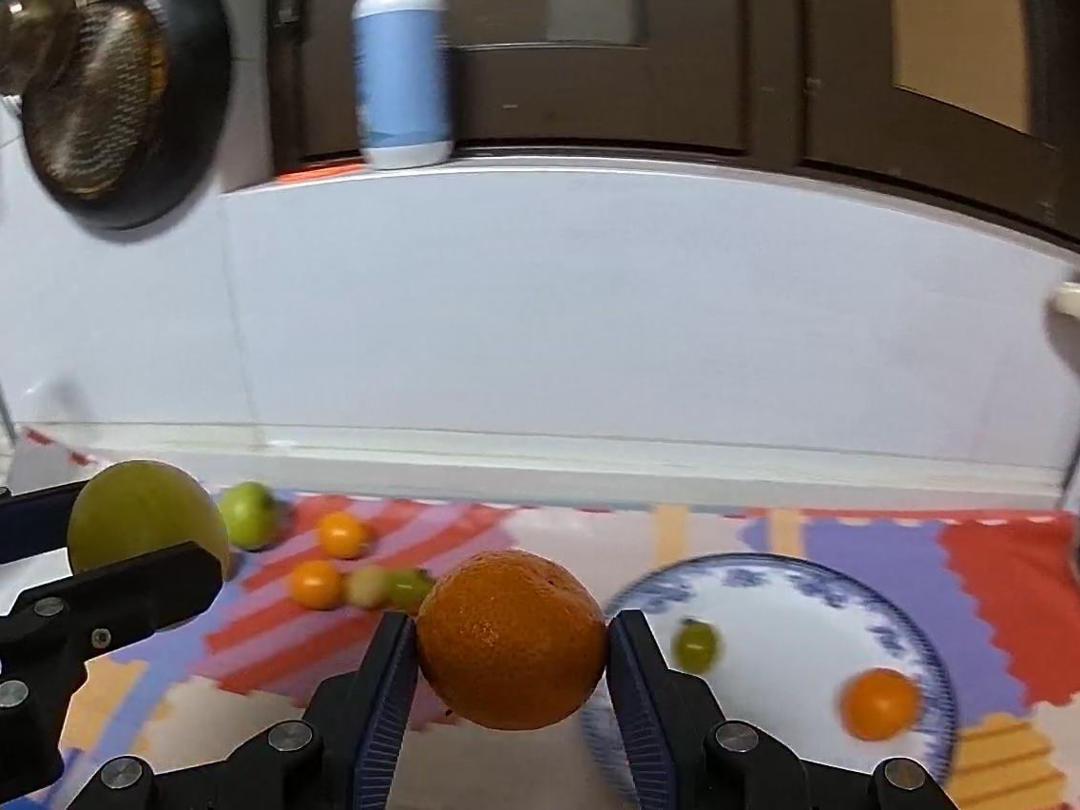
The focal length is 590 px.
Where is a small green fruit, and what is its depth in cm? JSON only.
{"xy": [252, 515], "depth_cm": 37.4}
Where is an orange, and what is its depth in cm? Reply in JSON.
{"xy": [511, 630], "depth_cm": 9.9}
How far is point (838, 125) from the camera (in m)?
0.32
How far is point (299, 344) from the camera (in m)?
0.40
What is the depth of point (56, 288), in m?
0.39
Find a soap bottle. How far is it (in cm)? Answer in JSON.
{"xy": [399, 17], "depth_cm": 27.7}
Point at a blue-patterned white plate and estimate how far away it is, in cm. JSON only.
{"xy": [800, 626], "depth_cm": 31.0}
